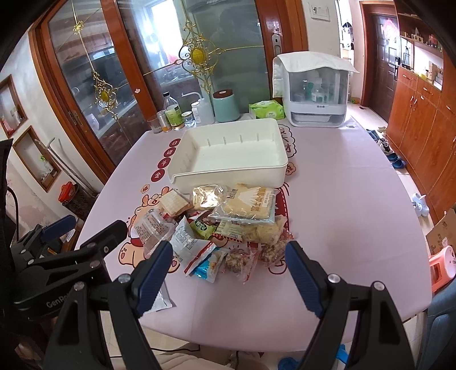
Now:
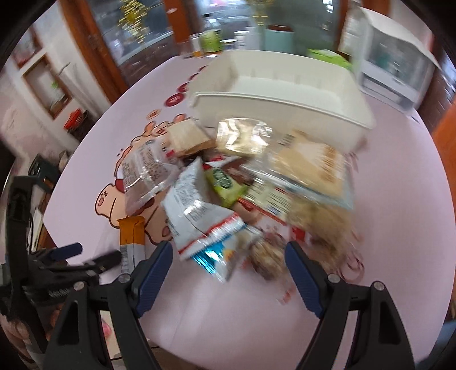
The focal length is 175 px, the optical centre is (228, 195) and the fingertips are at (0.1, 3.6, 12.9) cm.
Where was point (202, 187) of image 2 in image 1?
[190, 232]
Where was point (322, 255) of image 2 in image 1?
[267, 252]
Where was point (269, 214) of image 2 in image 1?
[232, 239]
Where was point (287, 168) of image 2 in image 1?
[232, 210]
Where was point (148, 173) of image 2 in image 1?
[156, 230]
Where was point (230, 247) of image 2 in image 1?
[213, 261]
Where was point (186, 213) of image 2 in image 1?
[184, 246]
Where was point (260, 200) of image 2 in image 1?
[224, 231]
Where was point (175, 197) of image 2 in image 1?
[176, 240]
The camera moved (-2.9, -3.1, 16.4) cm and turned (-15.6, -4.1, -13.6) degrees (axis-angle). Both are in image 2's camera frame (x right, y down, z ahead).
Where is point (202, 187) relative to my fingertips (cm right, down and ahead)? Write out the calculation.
Same point in image 1: (190, 232)
Lens distortion: small
With the camera's turn undone = (190, 232) rotated by (15.6, 4.1, 13.6) degrees = (201, 176)
Disparity in y = 176 - 187 = -11 px
Pixels from centre = 176 - 195 = -19 px
Depth = (focal length * move down - pixels from centre * move ahead) / disparity = (175 * (-3.1) - (-19) * 16.4) / (-11) = (-542.5 - (-311.6)) / (-11) = -230.9 / (-11) = 21.0 cm
Right of the camera = (x - centre x) * depth / focal length = (202 - 228) * 21.0 / 175 = -3.1 cm
Down from the camera = (y - centre y) * depth / focal length = (187 - 195) * 21.0 / 175 = -1.0 cm
Offset = (right, down, depth) - fingertips = (-3.1, -1.0, 21.0) - (0.1, 3.6, 12.9) = (-3.2, -4.6, 8.1) cm
Between the fingers? no
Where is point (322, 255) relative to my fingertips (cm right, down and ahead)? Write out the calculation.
Same point in image 1: (267, 252)
Lens distortion: too large to triangulate
Depth: about 17.4 cm
Right of the camera: about 10.9 cm
Down from the camera: about 6.9 cm
Offset = (right, down, depth) - fingertips = (10.9, 6.9, 17.4) - (0.1, 3.6, 12.9) = (10.8, 3.3, 4.5) cm
Between the fingers? no
